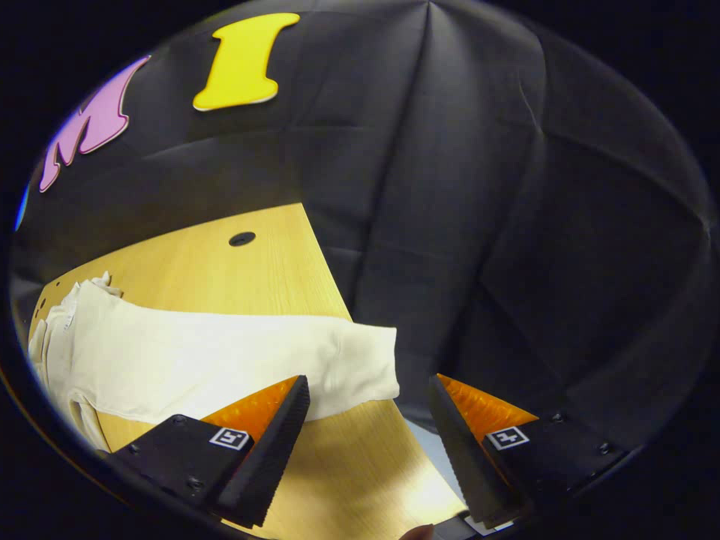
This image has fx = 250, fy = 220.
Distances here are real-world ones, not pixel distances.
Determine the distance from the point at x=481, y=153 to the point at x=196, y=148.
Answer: 58.2 cm
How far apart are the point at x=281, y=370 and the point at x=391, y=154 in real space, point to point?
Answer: 52.9 cm
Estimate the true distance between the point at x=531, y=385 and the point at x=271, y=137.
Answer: 81.1 cm
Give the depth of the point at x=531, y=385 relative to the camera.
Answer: 35.2 cm
